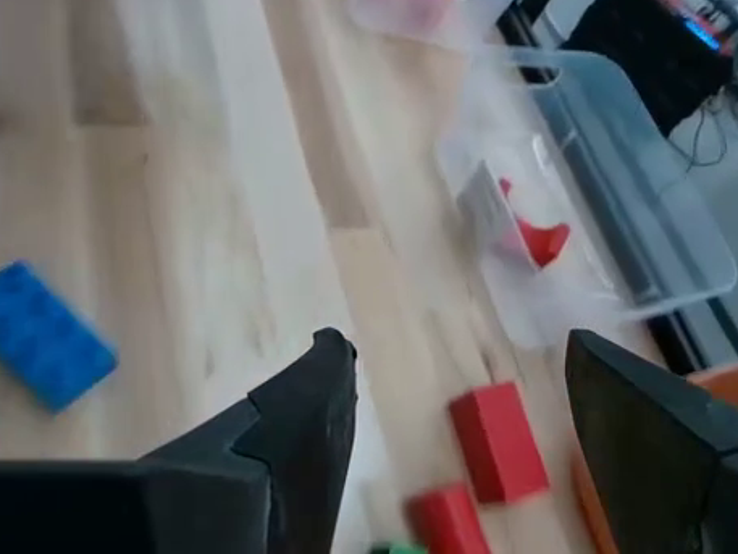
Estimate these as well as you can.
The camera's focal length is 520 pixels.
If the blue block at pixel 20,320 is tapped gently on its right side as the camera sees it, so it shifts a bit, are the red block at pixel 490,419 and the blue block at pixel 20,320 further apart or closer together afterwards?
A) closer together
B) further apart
B

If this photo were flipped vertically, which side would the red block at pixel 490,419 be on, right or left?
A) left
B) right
B

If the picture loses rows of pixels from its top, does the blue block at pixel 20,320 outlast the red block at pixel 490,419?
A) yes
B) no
B

